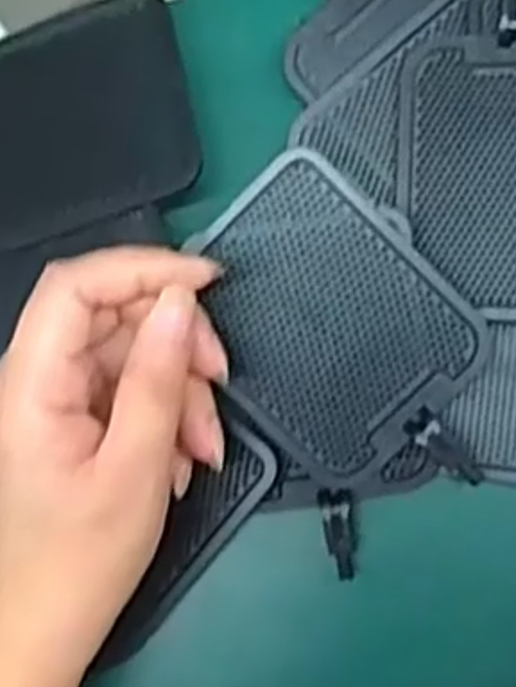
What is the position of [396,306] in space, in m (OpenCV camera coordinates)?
(0.048, -0.013, 0.356)

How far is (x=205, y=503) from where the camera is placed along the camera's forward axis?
14.38 inches

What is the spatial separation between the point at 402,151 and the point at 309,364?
0.273ft

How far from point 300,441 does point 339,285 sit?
0.056 m

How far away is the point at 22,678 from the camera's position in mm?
308

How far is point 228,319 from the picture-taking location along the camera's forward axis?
35.9 centimetres

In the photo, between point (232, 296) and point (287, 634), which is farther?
point (287, 634)

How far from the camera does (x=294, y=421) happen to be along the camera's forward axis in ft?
1.191

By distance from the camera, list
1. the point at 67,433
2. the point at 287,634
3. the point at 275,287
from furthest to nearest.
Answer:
the point at 287,634
the point at 275,287
the point at 67,433

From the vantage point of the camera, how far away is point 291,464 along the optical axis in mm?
365

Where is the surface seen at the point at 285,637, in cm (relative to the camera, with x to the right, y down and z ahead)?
(1.1, 10.9, 39.2)

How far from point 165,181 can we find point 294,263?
0.171ft

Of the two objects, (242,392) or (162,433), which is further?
(242,392)

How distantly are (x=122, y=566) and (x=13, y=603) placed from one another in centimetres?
3.2

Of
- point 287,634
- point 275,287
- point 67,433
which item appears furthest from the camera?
point 287,634

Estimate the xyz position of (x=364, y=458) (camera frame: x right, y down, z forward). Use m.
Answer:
(0.037, 0.040, 0.363)

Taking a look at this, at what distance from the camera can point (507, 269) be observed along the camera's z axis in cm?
35.9

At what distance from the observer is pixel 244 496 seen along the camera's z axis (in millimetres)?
364

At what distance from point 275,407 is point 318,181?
0.079 m

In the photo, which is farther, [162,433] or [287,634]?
[287,634]

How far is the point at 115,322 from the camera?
12.90 inches

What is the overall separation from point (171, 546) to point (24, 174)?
0.463ft

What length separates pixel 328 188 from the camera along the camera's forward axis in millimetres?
350
